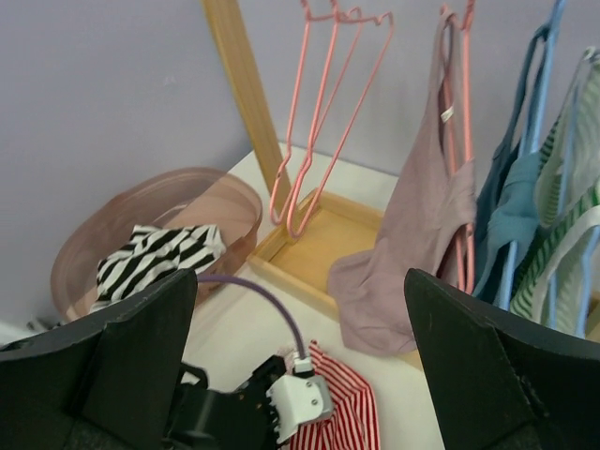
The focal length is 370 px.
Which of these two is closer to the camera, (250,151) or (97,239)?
(97,239)

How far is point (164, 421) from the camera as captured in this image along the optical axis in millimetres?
117

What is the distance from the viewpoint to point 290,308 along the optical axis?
27.36 inches

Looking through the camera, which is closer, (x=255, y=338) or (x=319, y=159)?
(x=255, y=338)

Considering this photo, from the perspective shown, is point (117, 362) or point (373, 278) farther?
point (373, 278)

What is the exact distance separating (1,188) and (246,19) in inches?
24.09

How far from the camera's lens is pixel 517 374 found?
7.2cm

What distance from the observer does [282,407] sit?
388mm

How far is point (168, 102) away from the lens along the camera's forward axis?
858 millimetres

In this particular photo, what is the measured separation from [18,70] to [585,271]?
0.827 metres

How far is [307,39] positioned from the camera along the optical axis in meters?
0.753

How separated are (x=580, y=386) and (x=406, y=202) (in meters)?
0.548

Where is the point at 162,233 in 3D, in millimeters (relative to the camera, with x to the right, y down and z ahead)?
(-305, 11, 791)

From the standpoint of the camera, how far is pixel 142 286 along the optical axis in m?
0.718

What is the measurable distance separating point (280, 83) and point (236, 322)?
588 mm

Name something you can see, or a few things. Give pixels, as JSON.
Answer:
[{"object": "green-striped garment", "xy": [572, 178]}]

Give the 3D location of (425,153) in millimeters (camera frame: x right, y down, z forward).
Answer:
(166, -104, 502)

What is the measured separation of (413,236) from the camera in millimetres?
578
